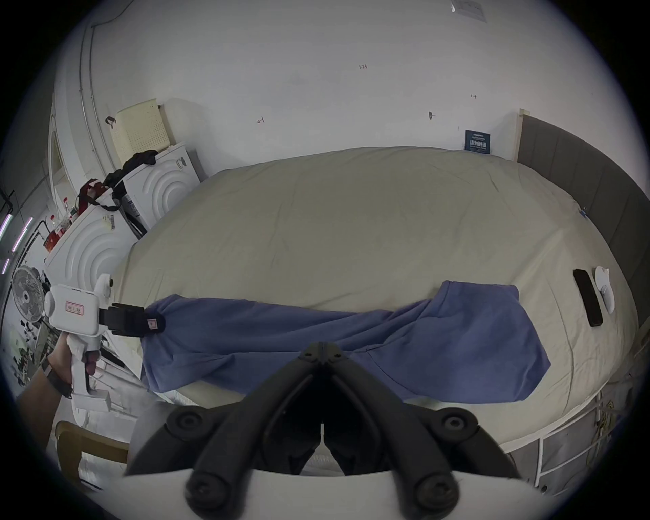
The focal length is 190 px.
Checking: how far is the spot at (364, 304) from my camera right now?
267 millimetres

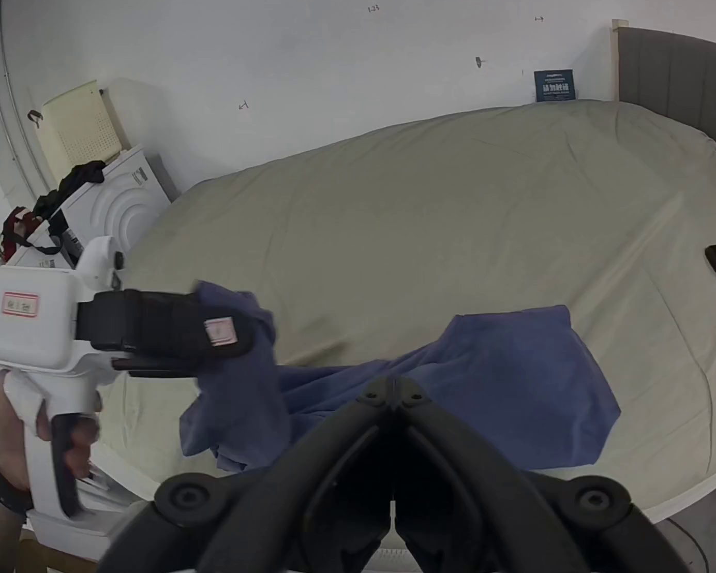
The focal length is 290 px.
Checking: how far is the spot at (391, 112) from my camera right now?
1004 millimetres

